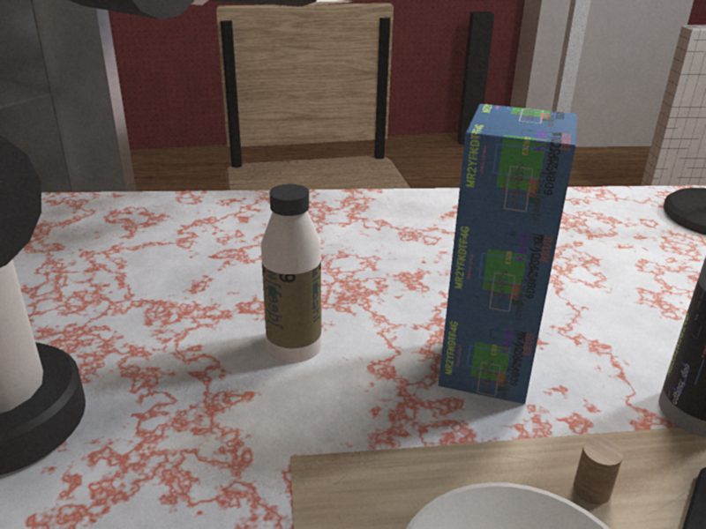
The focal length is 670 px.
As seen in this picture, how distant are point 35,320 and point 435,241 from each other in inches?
16.27

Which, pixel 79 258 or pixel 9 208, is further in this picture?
pixel 79 258

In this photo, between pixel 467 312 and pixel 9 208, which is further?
pixel 467 312

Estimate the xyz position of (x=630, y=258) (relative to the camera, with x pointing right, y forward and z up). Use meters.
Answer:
(0.300, 0.723, 0.006)

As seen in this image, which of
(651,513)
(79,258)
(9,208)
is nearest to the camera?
(9,208)

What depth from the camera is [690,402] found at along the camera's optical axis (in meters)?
0.486

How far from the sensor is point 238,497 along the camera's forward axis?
0.437 metres

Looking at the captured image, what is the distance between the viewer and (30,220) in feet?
1.338

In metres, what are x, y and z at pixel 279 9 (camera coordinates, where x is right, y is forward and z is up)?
(-0.172, 1.562, 0.597)

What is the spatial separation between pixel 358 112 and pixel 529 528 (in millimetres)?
1434

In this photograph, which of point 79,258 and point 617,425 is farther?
point 79,258

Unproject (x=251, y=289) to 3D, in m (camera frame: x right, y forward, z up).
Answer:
(-0.100, 0.655, -0.025)

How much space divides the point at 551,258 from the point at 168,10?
1.134ft

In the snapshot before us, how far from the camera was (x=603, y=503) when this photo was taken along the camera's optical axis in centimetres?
43.7

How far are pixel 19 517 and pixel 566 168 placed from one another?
408 millimetres

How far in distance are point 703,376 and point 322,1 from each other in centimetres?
52.0

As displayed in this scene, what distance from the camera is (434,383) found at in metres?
0.539

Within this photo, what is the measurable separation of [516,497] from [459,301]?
142 mm

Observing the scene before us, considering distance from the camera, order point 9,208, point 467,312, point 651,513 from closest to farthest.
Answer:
point 9,208 → point 651,513 → point 467,312

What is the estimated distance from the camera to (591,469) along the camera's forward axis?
42.5 centimetres

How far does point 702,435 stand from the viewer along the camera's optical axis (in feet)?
1.611

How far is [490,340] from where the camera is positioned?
0.500m

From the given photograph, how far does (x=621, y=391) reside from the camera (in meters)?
0.535
